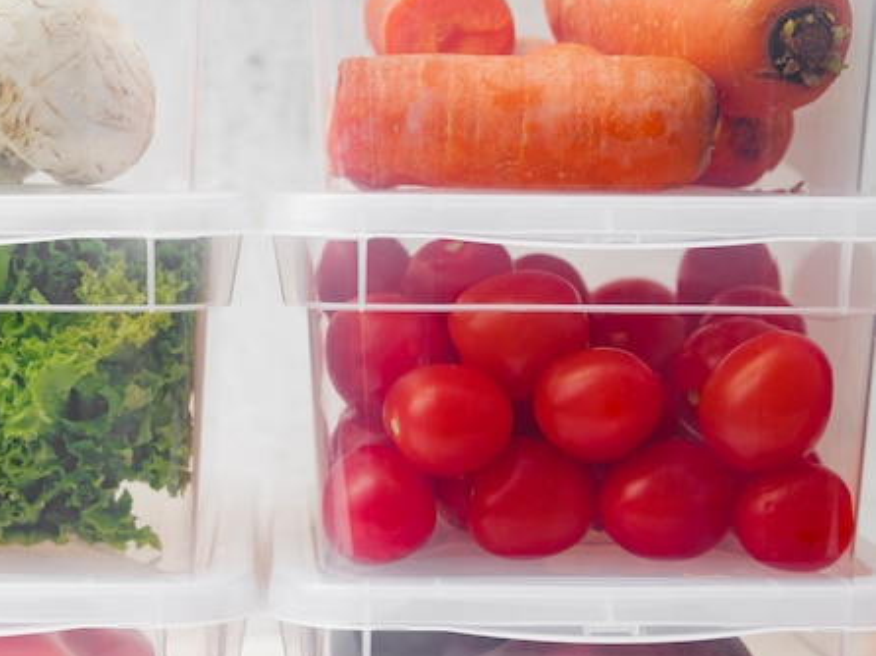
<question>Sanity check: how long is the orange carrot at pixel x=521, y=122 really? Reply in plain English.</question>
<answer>close to 8.9cm</answer>
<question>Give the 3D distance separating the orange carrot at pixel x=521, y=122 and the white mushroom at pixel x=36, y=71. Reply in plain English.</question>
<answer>~11.3cm</answer>
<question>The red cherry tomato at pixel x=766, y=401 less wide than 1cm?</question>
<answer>No</answer>
